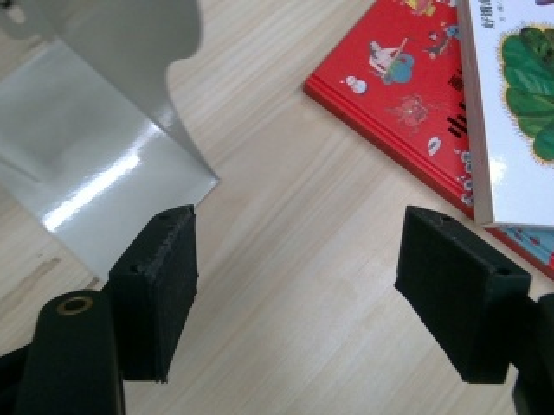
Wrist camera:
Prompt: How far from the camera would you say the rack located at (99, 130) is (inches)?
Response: 8.5 inches, roughly.

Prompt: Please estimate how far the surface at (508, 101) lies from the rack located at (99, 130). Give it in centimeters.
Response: My estimate is 24.0 centimeters.

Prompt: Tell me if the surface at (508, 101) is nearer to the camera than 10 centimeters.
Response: No

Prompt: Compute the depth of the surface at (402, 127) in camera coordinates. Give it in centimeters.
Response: It's about 22.8 centimeters away.

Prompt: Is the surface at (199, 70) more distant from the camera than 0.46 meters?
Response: No

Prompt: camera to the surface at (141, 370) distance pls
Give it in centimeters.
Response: Roughly 7.3 centimeters.

